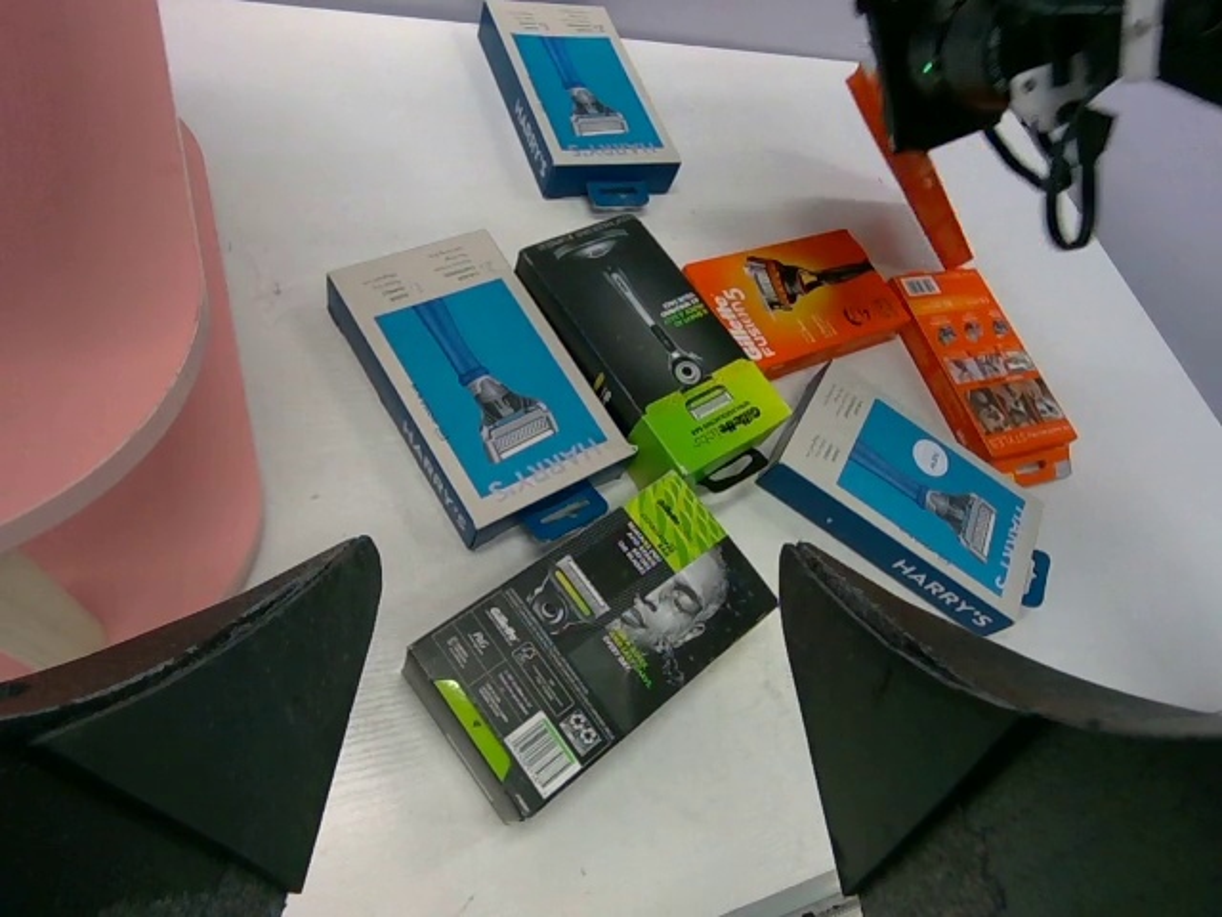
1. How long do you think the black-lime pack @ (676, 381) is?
19.5 centimetres.
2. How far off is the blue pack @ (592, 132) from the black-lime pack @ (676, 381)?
24.2 centimetres.
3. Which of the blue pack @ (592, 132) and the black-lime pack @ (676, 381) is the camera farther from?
The blue pack.
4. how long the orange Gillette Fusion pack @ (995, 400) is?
19.7 centimetres.
